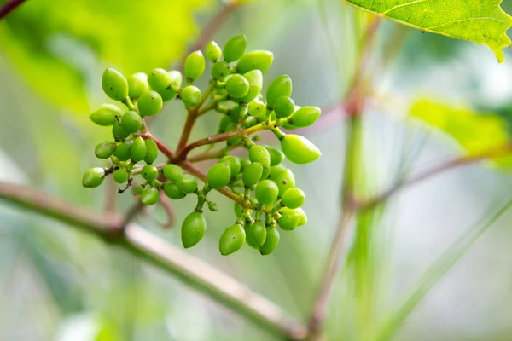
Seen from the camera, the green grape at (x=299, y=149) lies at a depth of 164 mm.
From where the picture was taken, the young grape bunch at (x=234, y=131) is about 164 mm away.
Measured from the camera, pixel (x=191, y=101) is 164 mm away.
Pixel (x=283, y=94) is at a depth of 163 mm.
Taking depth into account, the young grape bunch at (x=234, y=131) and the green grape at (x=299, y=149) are 13 mm apart.
